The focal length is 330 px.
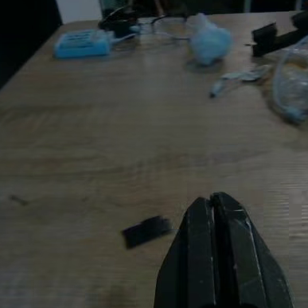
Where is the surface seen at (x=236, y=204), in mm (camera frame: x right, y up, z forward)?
(23, -14, 91)

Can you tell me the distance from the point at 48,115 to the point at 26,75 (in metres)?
0.138

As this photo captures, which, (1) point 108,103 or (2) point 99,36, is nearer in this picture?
(1) point 108,103

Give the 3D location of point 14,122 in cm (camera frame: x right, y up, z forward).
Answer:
(-15.6, 3.5, 38.9)

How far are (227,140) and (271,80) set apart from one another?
13.9 cm

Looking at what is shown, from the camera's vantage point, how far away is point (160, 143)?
0.322 metres

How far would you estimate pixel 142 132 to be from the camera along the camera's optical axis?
1.120ft

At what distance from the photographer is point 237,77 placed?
40.8cm

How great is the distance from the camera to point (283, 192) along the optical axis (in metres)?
0.248

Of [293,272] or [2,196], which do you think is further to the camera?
[2,196]

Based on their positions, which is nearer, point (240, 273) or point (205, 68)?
point (240, 273)

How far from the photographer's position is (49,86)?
0.457m

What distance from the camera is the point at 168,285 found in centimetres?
7.2

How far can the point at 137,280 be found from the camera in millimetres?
208

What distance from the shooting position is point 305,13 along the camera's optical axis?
412mm

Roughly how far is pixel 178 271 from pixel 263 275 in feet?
0.063

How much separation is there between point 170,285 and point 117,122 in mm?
300
